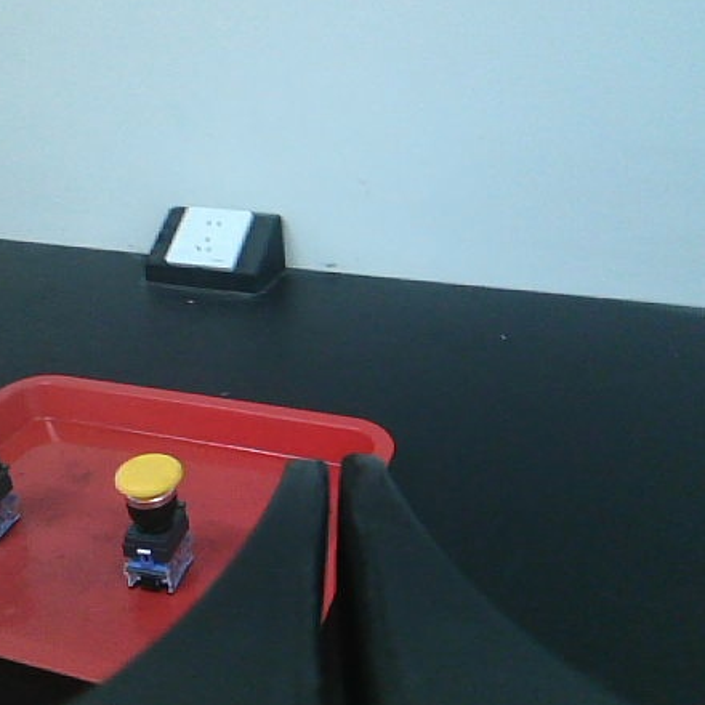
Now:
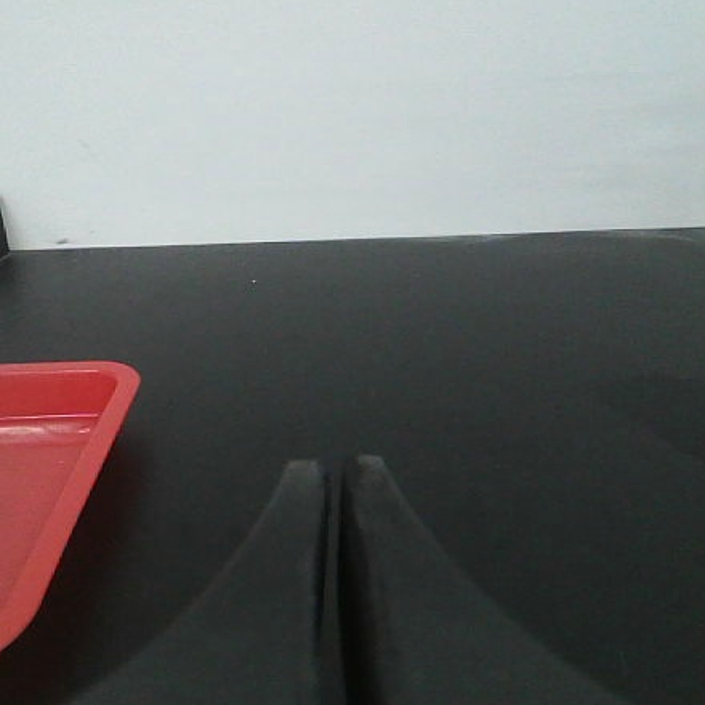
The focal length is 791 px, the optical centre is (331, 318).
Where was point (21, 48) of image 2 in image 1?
[321, 94]
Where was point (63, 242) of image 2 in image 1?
[331, 266]
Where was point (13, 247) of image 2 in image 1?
[289, 265]
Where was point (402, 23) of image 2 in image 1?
[699, 89]
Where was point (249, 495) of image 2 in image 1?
[482, 584]
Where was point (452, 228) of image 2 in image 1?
out of view
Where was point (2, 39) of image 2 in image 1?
[306, 84]
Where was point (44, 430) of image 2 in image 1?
hidden
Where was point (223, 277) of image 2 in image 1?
[474, 327]
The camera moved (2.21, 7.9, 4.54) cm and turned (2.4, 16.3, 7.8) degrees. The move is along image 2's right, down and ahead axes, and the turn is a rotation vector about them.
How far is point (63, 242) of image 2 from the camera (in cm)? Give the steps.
Same point in image 1: (331, 266)
Lens distortion: small
With the camera's turn undone = (331, 266) rotated by (-2.4, -16.3, -7.8) degrees = (95, 314)
Disparity in y = 314 - 242 = 72 px
Pixels from centre = 314 - 318 = -4 px
Depth = (focal length × move down - pixels from centre × move ahead) / disparity = (791 × 7.9 - (-4) × 4.54) / 72 = (6248.9 - (-18.16)) / 72 = 6267.06 / 72 = 87.0 cm
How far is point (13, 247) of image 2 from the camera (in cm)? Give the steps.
Same point in image 1: (289, 265)
Lens distortion: small
With the camera's turn undone = (289, 265) rotated by (-2.4, -16.3, -7.8) degrees = (49, 319)
Disparity in y = 319 - 247 = 72 px
Pixels from centre = 319 - 318 = 1 px
Depth = (focal length × move down - pixels from centre × move ahead) / disparity = (791 × 7.9 - 1 × 4.54) / 72 = (6248.9 - 4.54) / 72 = 6244.36 / 72 = 86.7 cm
